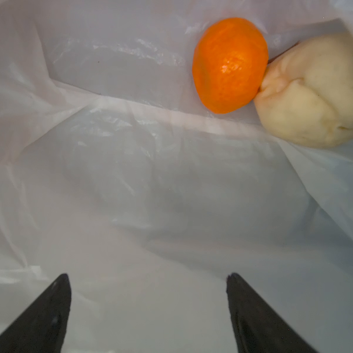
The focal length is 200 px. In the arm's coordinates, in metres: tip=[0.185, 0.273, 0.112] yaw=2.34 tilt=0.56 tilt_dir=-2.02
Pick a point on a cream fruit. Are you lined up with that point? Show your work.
Cream fruit: pixel (324, 91)
Where the gripper would land: (172, 234)
Error right in the picture ≈ 0.098 m
Error up in the picture ≈ 0.098 m
Picture right, in the arm's axes = (cos(yaw), sin(yaw)) = (cos(2.34), sin(2.34)) = (-0.696, 0.718)
Picture up, in the arm's axes = (-sin(yaw), cos(yaw)) = (-0.718, -0.696)
Move = error right * picture right + error up * picture up = 0.098 * (-0.696, 0.718) + 0.098 * (-0.718, -0.696) = (-0.139, 0.002) m
Goal = tip + move = (0.185, 0.273) + (-0.139, 0.002) = (0.046, 0.275) m
Length of the move = sqrt((-0.139)^2 + 0.002^2) = 0.139 m
Lined up (within 0.02 m)? 0.139 >= 0.02, so no
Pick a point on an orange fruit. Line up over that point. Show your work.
Orange fruit: pixel (230, 63)
Where the gripper would land: (172, 234)
Error right in the picture ≈ 0.046 m
Error up in the picture ≈ 0.127 m
Picture right, in the arm's axes = (cos(yaw), sin(yaw)) = (cos(2.34), sin(2.34)) = (-0.696, 0.718)
Picture up, in the arm's axes = (-sin(yaw), cos(yaw)) = (-0.718, -0.696)
Move = error right * picture right + error up * picture up = 0.046 * (-0.696, 0.718) + 0.127 * (-0.718, -0.696) = (-0.123, -0.055) m
Goal = tip + move = (0.185, 0.273) + (-0.123, -0.055) = (0.062, 0.218) m
Length of the move = sqrt((-0.123)^2 + (-0.055)^2) = 0.135 m
Lined up already (within 0.02 m)? 0.135 >= 0.02, so no
